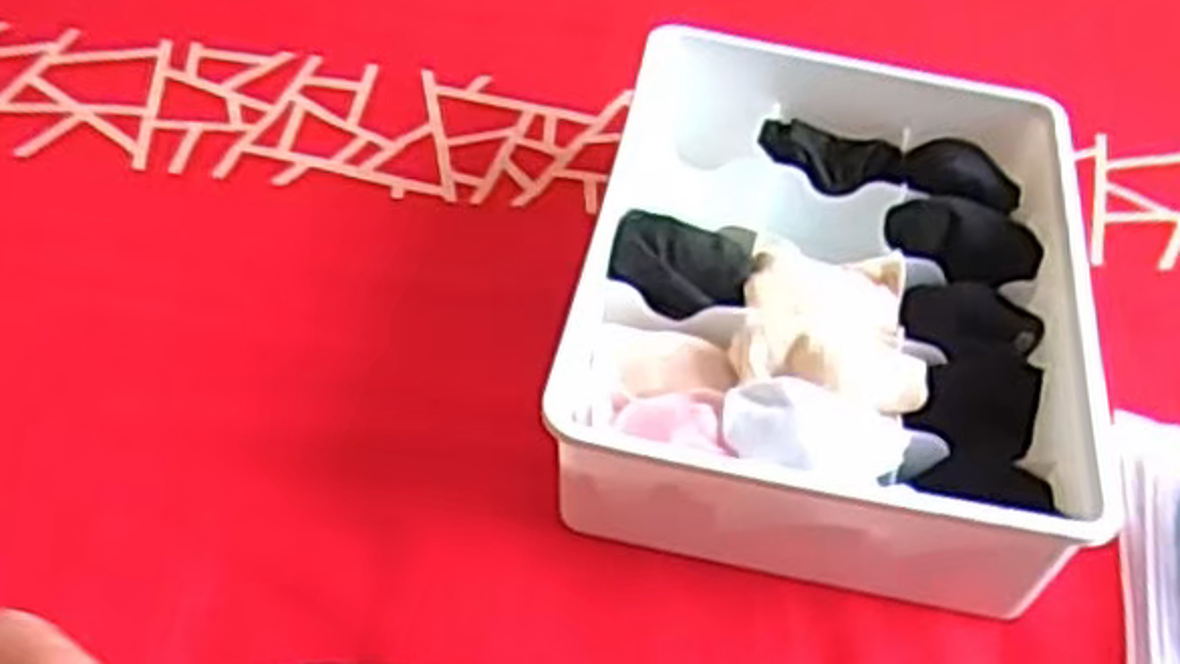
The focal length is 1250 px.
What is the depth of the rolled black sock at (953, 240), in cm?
59.1
